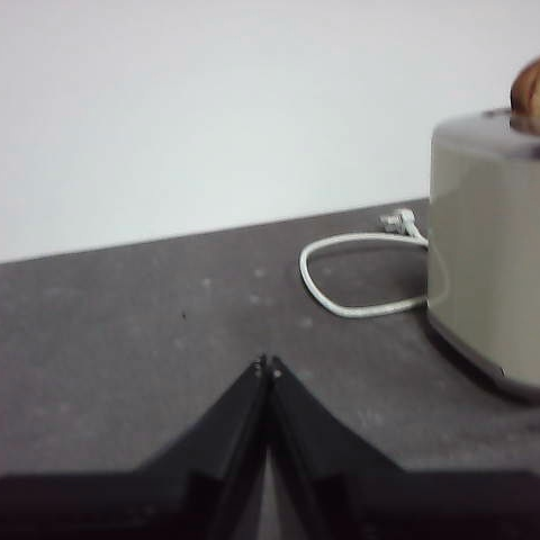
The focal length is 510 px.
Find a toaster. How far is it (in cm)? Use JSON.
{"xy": [529, 271], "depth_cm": 31.1}
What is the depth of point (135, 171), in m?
0.74
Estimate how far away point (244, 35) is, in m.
0.70
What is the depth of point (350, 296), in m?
0.54
